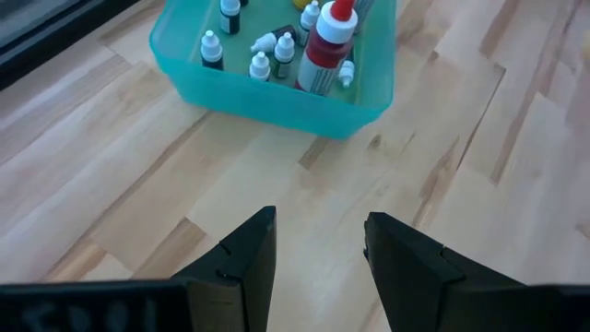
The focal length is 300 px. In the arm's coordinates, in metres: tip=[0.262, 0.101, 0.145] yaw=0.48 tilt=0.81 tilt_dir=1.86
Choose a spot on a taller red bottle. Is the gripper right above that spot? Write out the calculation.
Taller red bottle: pixel (333, 31)
Where the gripper would land: (275, 269)
Gap right in the picture: about 0.024 m
Gap up in the picture: about 0.148 m
Picture right, in the arm's axes = (cos(yaw), sin(yaw)) = (cos(0.48), sin(0.48)) = (0.887, 0.462)
Picture up, in the arm's axes = (-sin(yaw), cos(yaw)) = (-0.462, 0.887)
Move = gap right * picture right + gap up * picture up = 0.024 * (0.887, 0.462) + 0.148 * (-0.462, 0.887) = (-0.047, 0.142) m
Goal = tip + move = (0.262, 0.101) + (-0.047, 0.142) = (0.215, 0.243) m
Length of the move = sqrt((-0.047)^2 + 0.142^2) = 0.150 m
Lined up (within 0.02 m)? 0.150 >= 0.02, so no
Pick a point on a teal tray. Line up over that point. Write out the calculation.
Teal tray: pixel (330, 115)
Where the gripper would land: (275, 269)
Gap right in the picture: about 0.034 m
Gap up in the picture: about 0.112 m
Picture right, in the arm's axes = (cos(yaw), sin(yaw)) = (cos(0.48), sin(0.48)) = (0.887, 0.462)
Picture up, in the arm's axes = (-sin(yaw), cos(yaw)) = (-0.462, 0.887)
Move = gap right * picture right + gap up * picture up = 0.034 * (0.887, 0.462) + 0.112 * (-0.462, 0.887) = (-0.022, 0.115) m
Goal = tip + move = (0.262, 0.101) + (-0.022, 0.115) = (0.240, 0.216) m
Length of the move = sqrt((-0.022)^2 + 0.115^2) = 0.117 m
Lined up to begin with (within 0.02 m)? 0.117 >= 0.02, so no
